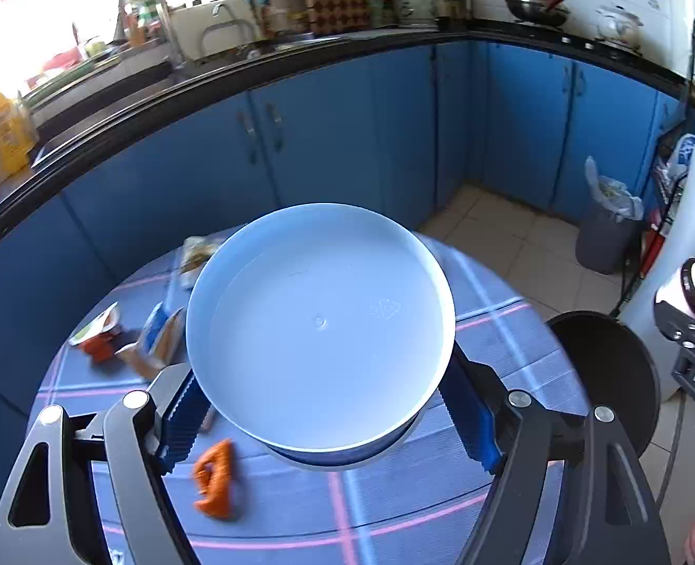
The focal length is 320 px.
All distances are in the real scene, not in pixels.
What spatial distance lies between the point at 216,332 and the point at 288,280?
0.025 metres

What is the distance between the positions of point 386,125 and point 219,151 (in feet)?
1.732

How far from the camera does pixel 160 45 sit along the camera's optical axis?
66.7 centimetres

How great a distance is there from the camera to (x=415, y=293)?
3.31 inches

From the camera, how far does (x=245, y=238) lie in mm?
93

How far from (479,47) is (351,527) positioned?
1.511 m

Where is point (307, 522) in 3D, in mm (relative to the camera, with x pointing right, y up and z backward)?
(-25, -171, -181)

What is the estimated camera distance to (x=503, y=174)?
1.346 m

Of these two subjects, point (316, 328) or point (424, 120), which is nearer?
point (316, 328)

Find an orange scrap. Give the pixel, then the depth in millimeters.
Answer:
(216, 479), 188 millimeters

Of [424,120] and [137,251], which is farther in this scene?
[424,120]

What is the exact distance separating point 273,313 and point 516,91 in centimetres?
143.0

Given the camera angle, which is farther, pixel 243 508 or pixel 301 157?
pixel 301 157

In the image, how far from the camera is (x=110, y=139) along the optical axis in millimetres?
355

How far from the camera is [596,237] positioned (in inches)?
38.12

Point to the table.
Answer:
(380,536)

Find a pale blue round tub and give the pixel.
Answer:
[321, 328]

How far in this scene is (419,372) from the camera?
0.243ft

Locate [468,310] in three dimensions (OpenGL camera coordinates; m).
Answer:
(0.116, -0.028, -0.294)

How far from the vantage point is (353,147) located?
0.785 metres
